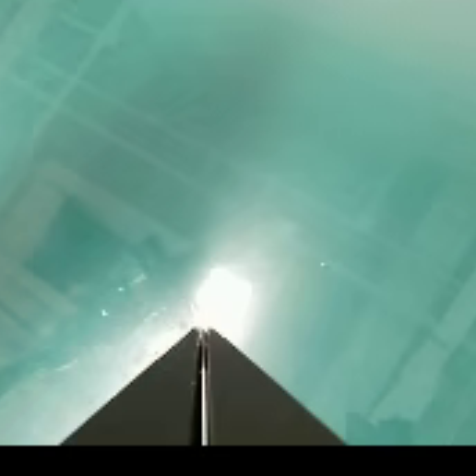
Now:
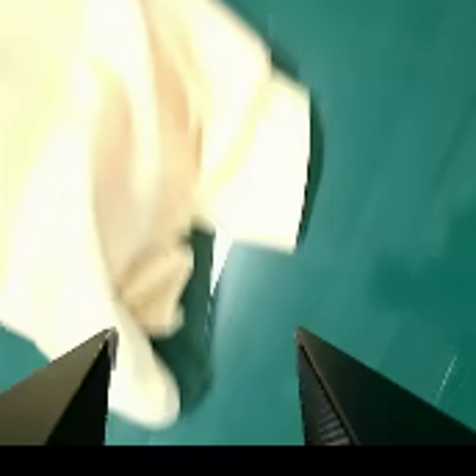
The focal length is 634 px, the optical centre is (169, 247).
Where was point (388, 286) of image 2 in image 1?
out of view
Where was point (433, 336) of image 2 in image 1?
out of view
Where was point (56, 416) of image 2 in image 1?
on the gripper
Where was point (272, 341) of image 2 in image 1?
out of view
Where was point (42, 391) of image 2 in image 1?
on the gripper
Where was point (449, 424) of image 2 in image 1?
on the gripper
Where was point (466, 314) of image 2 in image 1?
out of view
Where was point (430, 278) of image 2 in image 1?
out of view
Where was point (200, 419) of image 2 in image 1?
out of view
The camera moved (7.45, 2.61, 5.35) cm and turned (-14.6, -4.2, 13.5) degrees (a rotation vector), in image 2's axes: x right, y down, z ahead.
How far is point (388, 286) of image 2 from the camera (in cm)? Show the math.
In image 1: out of view, so can't triangulate
Depth ≈ 36.4 cm
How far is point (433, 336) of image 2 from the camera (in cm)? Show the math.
In image 1: out of view, so can't triangulate
Depth ≈ 35.7 cm
